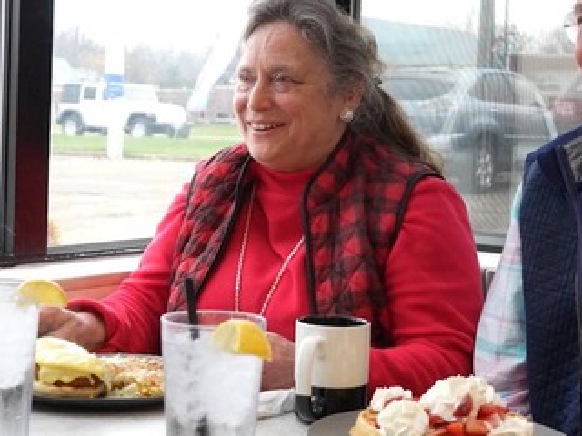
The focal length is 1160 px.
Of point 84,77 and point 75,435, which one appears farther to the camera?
point 84,77

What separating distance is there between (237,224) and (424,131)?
1351mm

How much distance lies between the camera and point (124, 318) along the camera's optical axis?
2.40m

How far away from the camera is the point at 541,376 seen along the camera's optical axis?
6.73 ft

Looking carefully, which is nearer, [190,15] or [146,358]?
[146,358]

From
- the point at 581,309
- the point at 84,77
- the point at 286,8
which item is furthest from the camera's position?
the point at 84,77

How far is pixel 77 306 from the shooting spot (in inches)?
91.2

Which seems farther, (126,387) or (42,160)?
(42,160)

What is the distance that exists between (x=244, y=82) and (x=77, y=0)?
774 millimetres

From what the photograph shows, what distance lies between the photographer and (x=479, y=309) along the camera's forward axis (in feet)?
7.73

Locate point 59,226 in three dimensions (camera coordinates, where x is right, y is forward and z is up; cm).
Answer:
(-64, 326, -2)

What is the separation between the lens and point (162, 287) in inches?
103

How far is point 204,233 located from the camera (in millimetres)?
2599

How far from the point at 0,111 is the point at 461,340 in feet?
4.78

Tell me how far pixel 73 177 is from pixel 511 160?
4.41 ft

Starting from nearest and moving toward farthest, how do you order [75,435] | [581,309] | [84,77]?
[75,435] → [581,309] → [84,77]

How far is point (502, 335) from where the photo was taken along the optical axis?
2175mm

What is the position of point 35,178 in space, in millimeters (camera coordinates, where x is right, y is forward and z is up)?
(-679, 3115, 104)

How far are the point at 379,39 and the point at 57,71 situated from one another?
47.7 inches

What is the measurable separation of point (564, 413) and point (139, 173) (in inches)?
69.5

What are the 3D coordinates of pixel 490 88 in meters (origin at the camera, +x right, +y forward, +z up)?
(0.63, 3.64, 0.41)

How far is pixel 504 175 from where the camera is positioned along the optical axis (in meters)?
3.64

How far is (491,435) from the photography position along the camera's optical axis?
140cm
